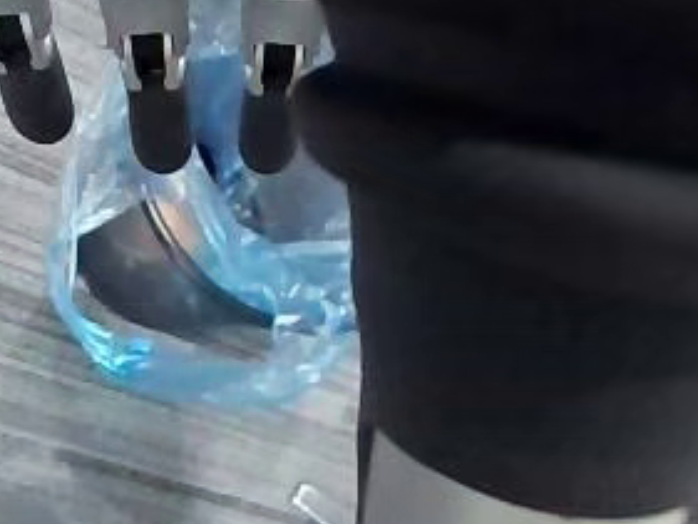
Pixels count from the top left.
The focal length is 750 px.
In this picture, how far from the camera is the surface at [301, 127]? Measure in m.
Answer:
about 0.065 meters
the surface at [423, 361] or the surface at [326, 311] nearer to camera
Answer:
the surface at [423, 361]
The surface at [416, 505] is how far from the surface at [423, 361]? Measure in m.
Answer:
about 0.019 meters
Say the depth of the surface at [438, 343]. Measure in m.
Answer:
about 0.063 meters
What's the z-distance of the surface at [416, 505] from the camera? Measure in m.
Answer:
about 0.075 meters
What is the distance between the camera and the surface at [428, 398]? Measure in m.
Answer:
about 0.066 meters
